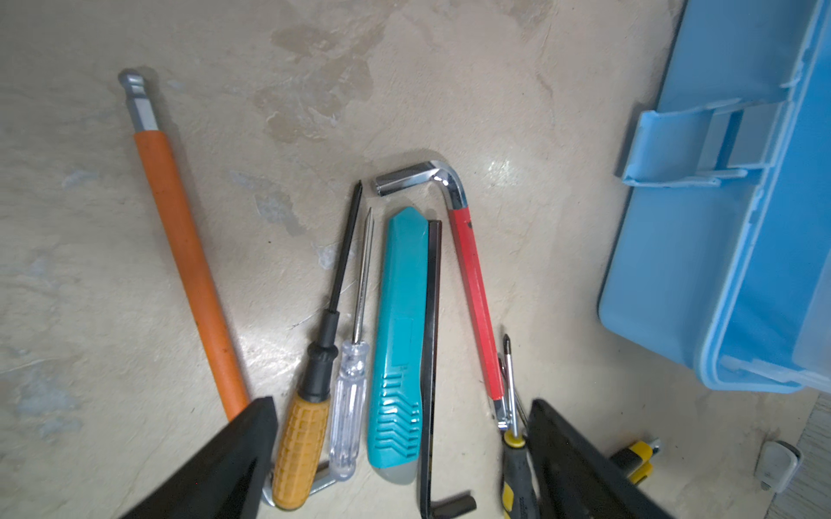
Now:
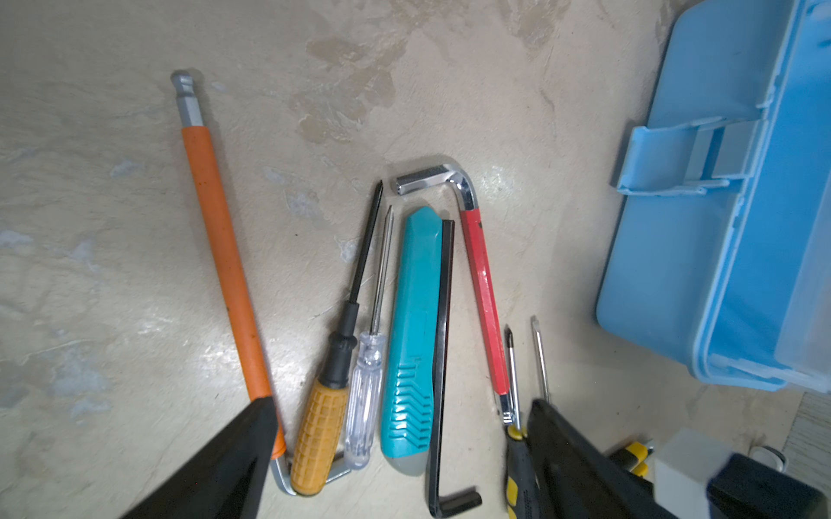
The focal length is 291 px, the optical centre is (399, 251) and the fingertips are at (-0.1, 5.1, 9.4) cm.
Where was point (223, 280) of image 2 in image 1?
[190, 294]
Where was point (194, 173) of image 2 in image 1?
[151, 182]
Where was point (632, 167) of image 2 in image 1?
[640, 156]
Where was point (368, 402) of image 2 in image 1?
[351, 413]
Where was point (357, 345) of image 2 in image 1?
[338, 356]
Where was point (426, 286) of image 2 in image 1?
[412, 292]
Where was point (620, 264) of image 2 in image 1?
[624, 260]
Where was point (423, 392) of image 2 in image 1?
[410, 402]
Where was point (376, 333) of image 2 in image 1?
[359, 342]
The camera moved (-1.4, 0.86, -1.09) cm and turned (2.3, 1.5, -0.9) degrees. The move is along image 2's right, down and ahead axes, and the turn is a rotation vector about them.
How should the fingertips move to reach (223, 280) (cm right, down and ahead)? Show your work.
In image 1: (190, 294)
Lens distortion: small
Corrected for the turn = (190, 294) rotated by (-2.3, -1.5, 0.9) degrees = (176, 304)
Shift in x = 176 − 223 = -47 px
Pixels from centre = 176 − 399 = -223 px
Depth = (focal length × move right − pixels from centre × move ahead) / shift = (291 × (-1.4) − (-223) × (-1.09)) / (-47) = (-407.4 − 243.07) / (-47) = -650.47 / (-47) = 13.8 cm
Right of the camera = (x − centre x) × depth / focal length = (223 − 399) × 13.8 / 291 = -8.3 cm
Down from the camera = (y − centre y) × depth / focal length = (280 − 251) × 13.8 / 291 = 1.4 cm
From the fingertips = (right, down, depth) − fingertips = (-8.3, 1.4, 13.8) − (-0.1, 5.1, 9.4) = (-8.2, -3.7, 4.4) cm
Between the fingers? no
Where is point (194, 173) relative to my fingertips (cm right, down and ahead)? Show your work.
In image 1: (151, 182)
Lens distortion: small
Corrected for the turn = (151, 182) rotated by (-2.3, -1.5, 0.9) degrees = (141, 189)
Shift in x = 141 − 194 = -53 px
Pixels from centre = 141 − 399 = -258 px
Depth = (focal length × move right − pixels from centre × move ahead) / shift = (291 × (-1.4) − (-258) × (-1.09)) / (-53) = (-407.4 − 281.22) / (-53) = -688.62 / (-53) = 13.0 cm
Right of the camera ≈ -9.1 cm
Down from the camera ≈ -3.2 cm
From the fingertips = (right, down, depth) − fingertips = (-9.1, -3.2, 13.0) − (-0.1, 5.1, 9.4) = (-9.0, -8.3, 3.6) cm
Between the fingers? no
